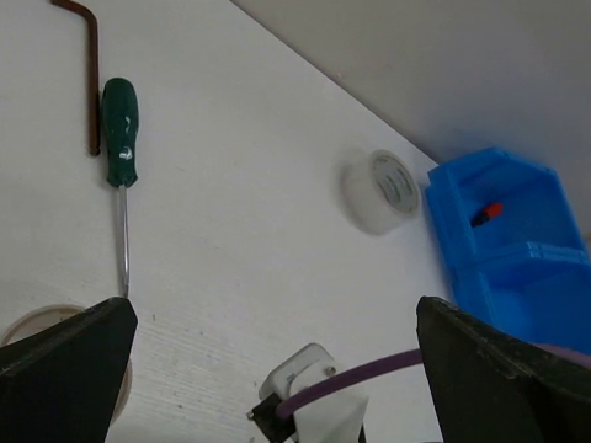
Q1. Give me the depth of the surface at (296, 86). A rough figure will do.
A1. 24 inches.

Q2. Where along the depth axis is the surface at (182, 59), counting from the camera? A rough figure will do.
A2. 20 inches or so.

Q3. Work out whether the surface at (307, 316) or the surface at (586, 409) is the more distant one.
A3. The surface at (307, 316) is the more distant one.

Q4. How far away from the viewer does the surface at (208, 133) sit? A rough figure will do.
A4. The surface at (208, 133) sits about 19 inches away.

Q5. How far away does the surface at (581, 336) sit from the point where this was shot? A rough figure will do.
A5. Around 28 inches.

